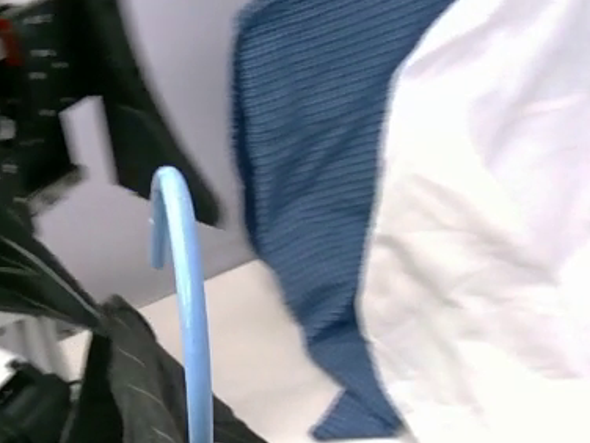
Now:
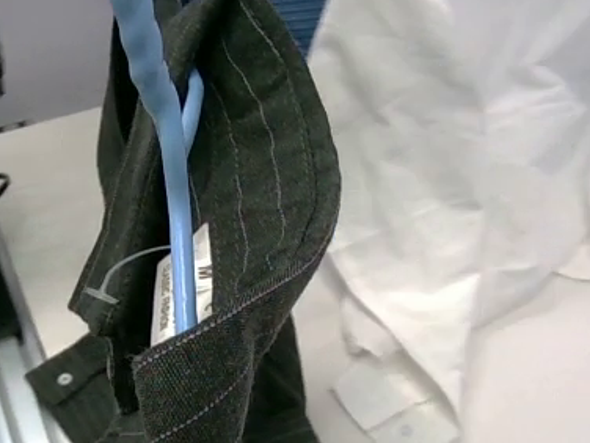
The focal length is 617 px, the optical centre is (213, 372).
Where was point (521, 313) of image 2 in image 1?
out of view
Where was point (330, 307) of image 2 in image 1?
out of view
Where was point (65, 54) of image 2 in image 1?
[143, 248]
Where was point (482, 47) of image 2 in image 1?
[551, 210]
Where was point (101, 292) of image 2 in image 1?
moved
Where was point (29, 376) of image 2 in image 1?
out of view
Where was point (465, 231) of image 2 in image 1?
[565, 402]
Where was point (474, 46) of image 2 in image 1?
[542, 211]
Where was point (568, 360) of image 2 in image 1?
out of view
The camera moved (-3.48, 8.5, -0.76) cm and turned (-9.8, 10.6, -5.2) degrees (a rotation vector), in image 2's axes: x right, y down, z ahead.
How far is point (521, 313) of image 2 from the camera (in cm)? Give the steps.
Same point in image 1: out of view, so can't triangulate
Depth ~ 60.9 cm
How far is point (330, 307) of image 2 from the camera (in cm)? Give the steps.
Same point in image 1: out of view, so can't triangulate
Depth ~ 61.7 cm
